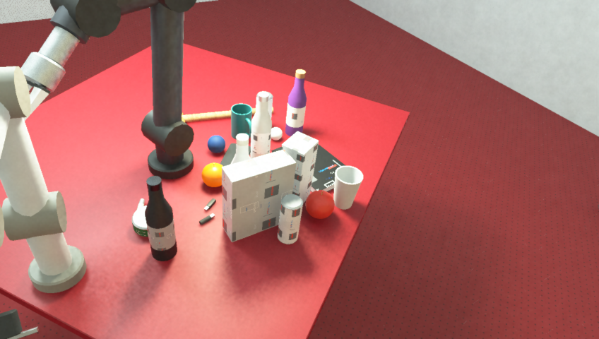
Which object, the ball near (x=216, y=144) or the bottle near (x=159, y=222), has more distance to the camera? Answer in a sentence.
Comparing the bottle near (x=159, y=222) and the ball near (x=216, y=144), the more distant object is the ball.
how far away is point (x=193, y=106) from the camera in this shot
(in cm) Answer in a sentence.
Along the camera's viewing axis, point (x=193, y=106) is 154.3 cm out.
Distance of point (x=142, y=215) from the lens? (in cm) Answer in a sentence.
The estimated depth of point (x=142, y=215) from the camera is 107.6 cm.
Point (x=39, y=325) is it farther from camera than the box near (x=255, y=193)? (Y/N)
Y
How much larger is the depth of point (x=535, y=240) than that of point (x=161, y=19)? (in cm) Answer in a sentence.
Along the optical axis, point (x=535, y=240) is offset behind point (x=161, y=19) by 137.0 cm.
